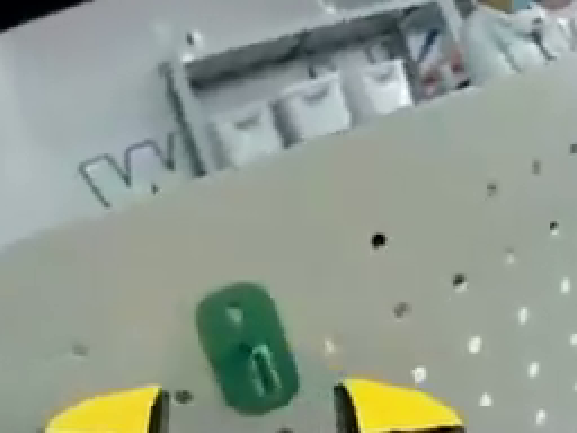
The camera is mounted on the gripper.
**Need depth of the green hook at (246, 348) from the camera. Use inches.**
The green hook at (246, 348) sits about 5.6 inches away.

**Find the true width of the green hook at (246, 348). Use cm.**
About 2.6 centimeters.

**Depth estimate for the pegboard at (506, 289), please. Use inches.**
It's roughly 6.2 inches from the lens.

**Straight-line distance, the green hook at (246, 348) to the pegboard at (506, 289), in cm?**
Best guess: 10.0 centimeters.

